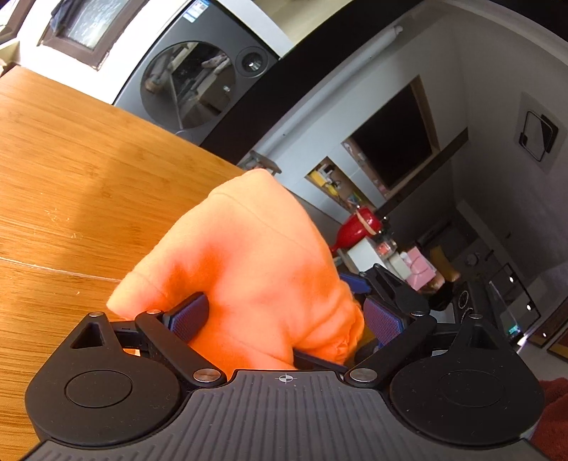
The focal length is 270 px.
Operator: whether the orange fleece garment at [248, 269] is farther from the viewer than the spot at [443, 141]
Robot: Nope
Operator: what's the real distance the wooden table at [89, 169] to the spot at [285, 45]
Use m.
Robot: About 1.50 meters
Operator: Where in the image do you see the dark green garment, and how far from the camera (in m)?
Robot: Dark green garment not visible
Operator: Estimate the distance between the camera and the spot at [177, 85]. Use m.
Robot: About 1.17 meters
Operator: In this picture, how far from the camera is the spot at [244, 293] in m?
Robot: About 0.15 meters
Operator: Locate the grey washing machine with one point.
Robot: [198, 82]
